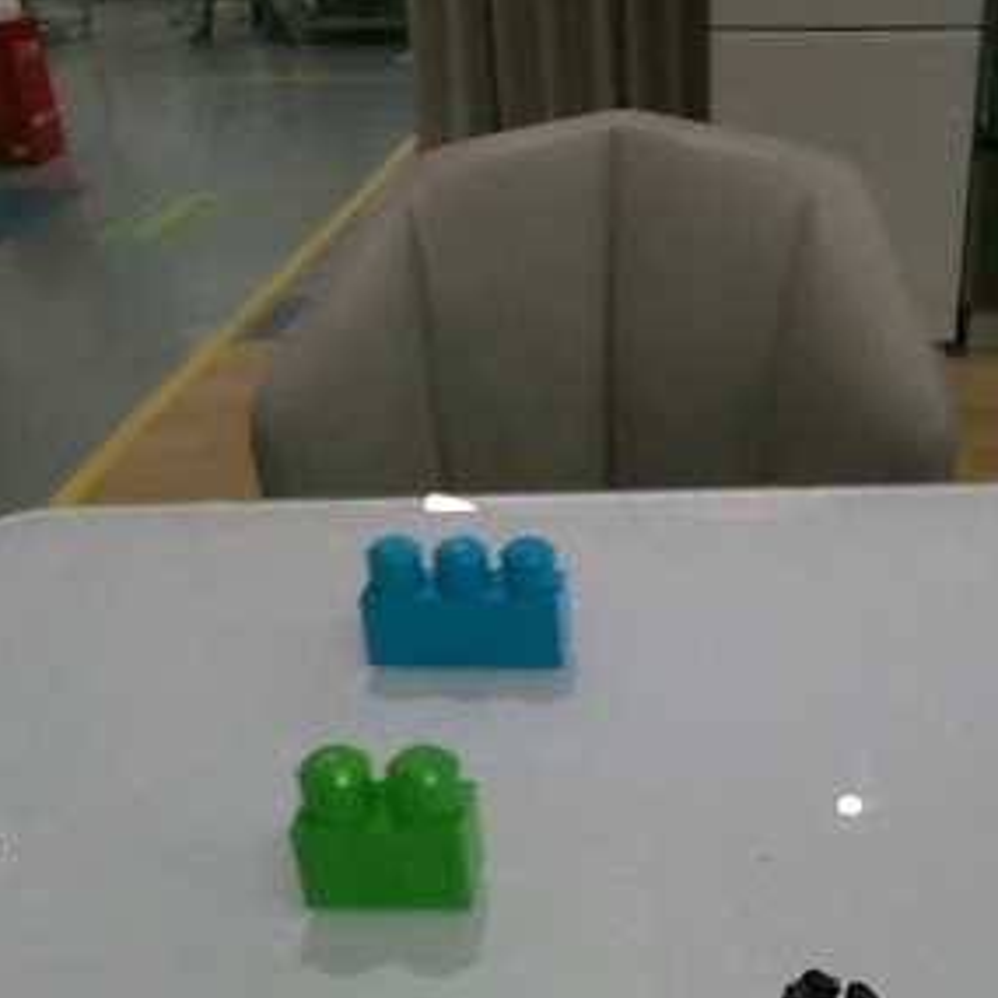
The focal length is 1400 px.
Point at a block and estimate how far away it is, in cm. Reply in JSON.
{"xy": [460, 611], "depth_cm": 65.5}
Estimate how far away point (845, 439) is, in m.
0.943
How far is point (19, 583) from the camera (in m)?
0.782
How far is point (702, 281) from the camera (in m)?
0.953
